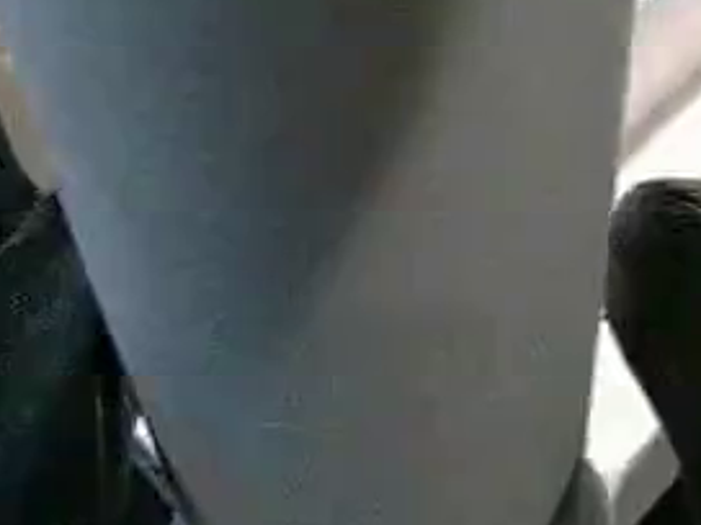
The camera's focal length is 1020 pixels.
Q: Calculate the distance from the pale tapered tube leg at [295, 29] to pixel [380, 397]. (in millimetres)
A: 31 millimetres.
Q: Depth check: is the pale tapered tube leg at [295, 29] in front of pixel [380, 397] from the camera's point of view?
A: Yes.
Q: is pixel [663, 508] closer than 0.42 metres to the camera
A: Yes.
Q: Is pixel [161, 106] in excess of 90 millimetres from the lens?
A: No.
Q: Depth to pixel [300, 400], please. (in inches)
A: 2.8 inches.
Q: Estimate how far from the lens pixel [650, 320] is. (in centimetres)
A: 9.8 centimetres.
